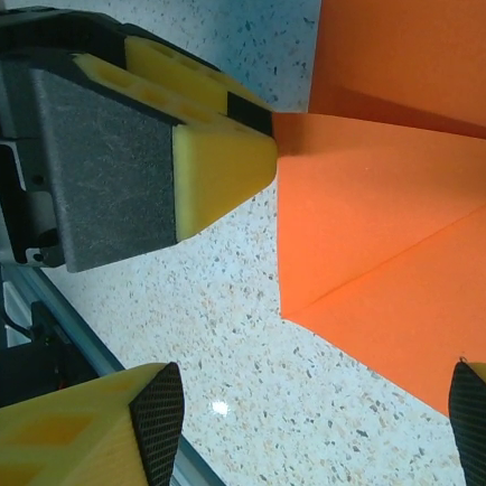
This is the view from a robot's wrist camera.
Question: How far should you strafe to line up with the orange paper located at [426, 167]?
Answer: Right: 3.6 centimetres.

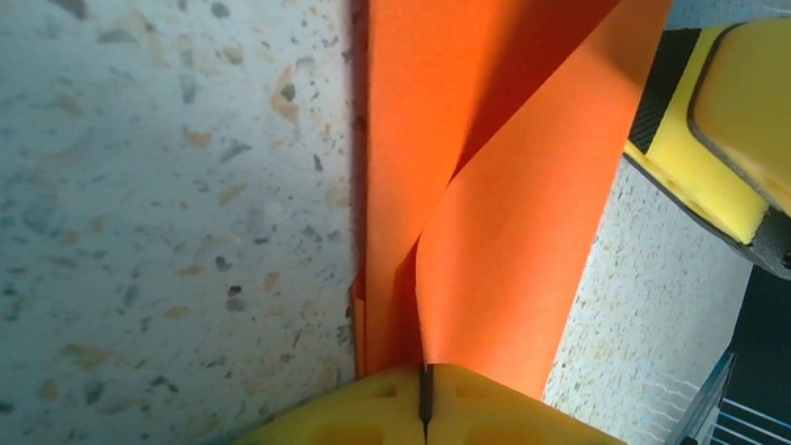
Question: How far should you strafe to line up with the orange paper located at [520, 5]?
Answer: Right: 1.5 centimetres.

